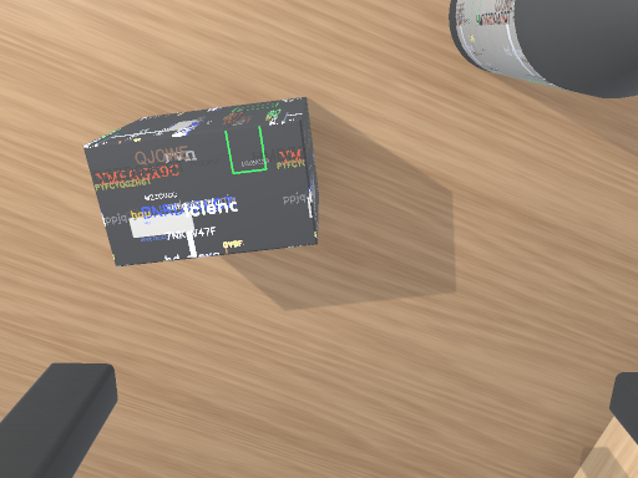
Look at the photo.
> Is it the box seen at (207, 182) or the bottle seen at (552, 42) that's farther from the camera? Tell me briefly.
The box is deeper.
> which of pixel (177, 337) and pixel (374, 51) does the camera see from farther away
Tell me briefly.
pixel (177, 337)
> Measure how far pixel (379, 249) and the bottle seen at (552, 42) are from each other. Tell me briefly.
They're about 16.6 centimeters apart.
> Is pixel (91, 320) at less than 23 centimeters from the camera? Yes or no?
no
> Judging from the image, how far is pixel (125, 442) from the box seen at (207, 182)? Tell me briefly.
Roughly 22.5 centimeters in a straight line.
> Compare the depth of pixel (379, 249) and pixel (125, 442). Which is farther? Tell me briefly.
My answer is pixel (125, 442).
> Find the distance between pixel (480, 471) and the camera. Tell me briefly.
It's 36.4 centimeters away.
